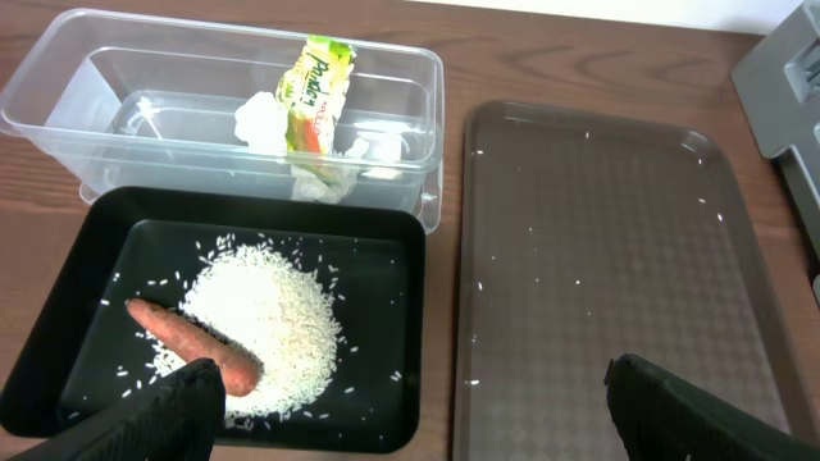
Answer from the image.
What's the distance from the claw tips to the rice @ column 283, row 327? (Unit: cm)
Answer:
The gap is 27.0 cm.
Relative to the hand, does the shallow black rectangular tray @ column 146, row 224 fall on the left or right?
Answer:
Confirmed: left.
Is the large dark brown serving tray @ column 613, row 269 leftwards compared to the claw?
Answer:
no
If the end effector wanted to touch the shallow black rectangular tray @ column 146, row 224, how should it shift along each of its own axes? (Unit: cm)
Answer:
It's 23.9 cm to the left, 8.6 cm down and 26.4 cm forward in the gripper's frame.
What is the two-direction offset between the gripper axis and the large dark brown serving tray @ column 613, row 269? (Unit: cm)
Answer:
The sideways and vertical offset from the gripper's axis to the large dark brown serving tray @ column 613, row 269 is 19.3 cm to the right and 13.7 cm down.
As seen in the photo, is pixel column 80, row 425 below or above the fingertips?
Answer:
Pixel column 80, row 425 appears below the fingertips in the photo.
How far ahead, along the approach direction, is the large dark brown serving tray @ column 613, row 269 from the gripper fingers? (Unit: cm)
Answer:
Around 27.3 cm to go.
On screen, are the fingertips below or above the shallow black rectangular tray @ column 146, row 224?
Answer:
In the photo, the fingertips are below the shallow black rectangular tray @ column 146, row 224.
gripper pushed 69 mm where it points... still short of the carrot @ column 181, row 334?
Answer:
yes
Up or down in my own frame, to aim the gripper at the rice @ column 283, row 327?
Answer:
For pointing at the rice @ column 283, row 327, the required vertical shift in the end effector's frame is down.
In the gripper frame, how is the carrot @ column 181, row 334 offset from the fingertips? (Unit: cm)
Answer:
The fingertips will meet the carrot @ column 181, row 334 after a gripper-frame move of 17.3 cm to the left, 13.4 cm down and 17.3 cm forward.
